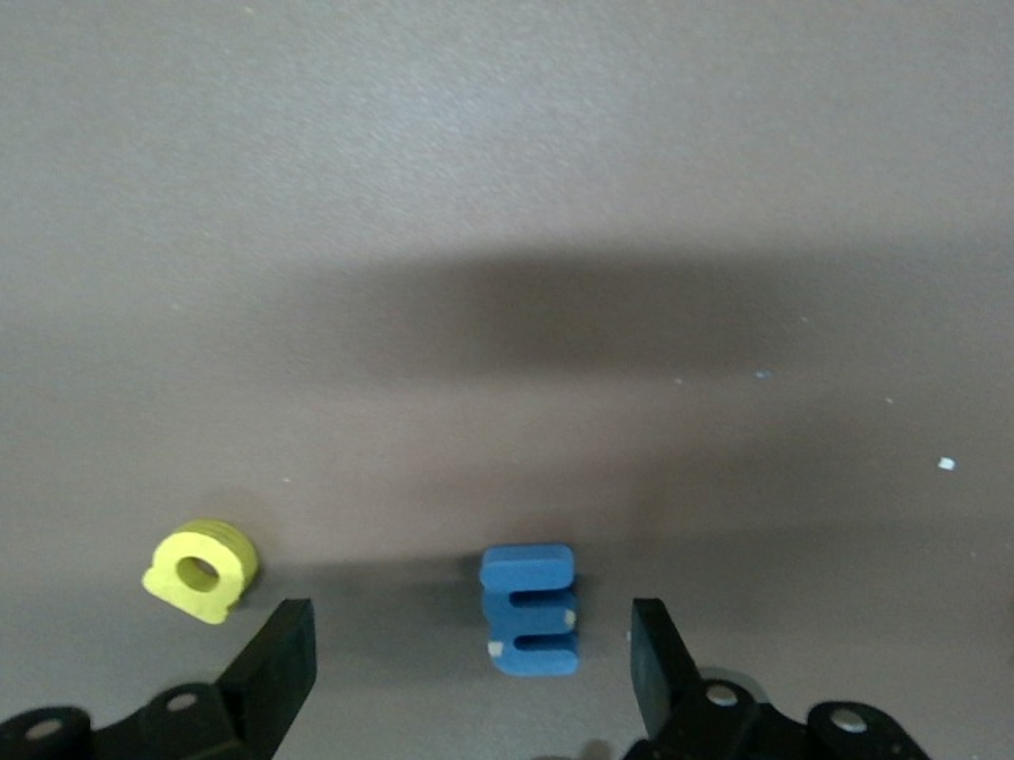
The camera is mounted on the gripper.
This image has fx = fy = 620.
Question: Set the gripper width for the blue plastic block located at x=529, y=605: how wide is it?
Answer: 24 millimeters.

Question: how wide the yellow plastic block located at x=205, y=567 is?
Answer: 25 millimeters.

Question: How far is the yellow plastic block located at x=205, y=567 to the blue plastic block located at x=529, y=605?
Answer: 90 millimeters.

